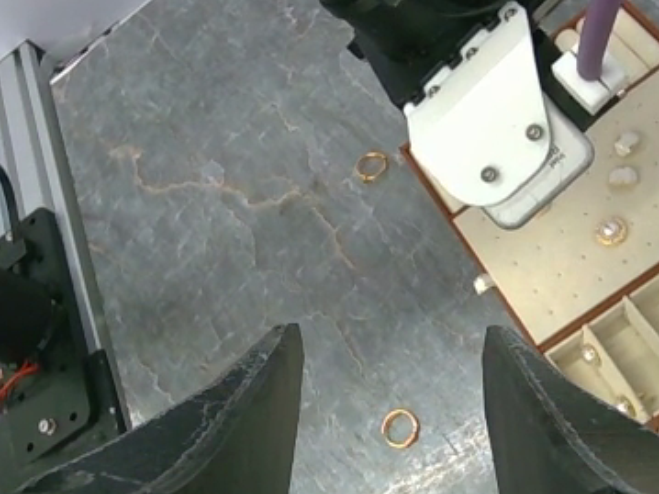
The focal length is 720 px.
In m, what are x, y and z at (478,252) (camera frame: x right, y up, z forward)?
(0.080, -0.003, 0.379)

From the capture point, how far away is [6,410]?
0.535 m

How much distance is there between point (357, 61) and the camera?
19.89 inches

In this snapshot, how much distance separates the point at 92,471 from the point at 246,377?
0.036 meters

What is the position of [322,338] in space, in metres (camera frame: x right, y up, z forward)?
(-0.004, -0.055, 0.437)

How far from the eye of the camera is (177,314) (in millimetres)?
501

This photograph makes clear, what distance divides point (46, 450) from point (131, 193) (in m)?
0.195

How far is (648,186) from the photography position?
347mm

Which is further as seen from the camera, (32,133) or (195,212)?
(32,133)

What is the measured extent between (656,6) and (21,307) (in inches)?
17.89

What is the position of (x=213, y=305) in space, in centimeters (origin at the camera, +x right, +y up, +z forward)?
(-7.6, -3.9, 48.9)

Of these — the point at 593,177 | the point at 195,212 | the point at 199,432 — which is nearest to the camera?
the point at 199,432

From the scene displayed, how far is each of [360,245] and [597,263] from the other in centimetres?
15.2

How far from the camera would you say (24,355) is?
524mm

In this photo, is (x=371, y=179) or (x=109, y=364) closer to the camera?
(x=371, y=179)

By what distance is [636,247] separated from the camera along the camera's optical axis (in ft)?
1.115

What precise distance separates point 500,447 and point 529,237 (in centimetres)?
25.9

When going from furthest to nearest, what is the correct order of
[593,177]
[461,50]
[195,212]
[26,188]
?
[26,188] > [195,212] > [593,177] > [461,50]

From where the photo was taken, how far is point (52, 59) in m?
0.738

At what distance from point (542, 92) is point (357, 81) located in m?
0.283

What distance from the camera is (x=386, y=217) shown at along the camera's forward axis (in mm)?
446

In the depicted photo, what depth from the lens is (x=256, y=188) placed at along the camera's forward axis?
0.509 metres

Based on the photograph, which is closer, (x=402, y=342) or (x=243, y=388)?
(x=243, y=388)
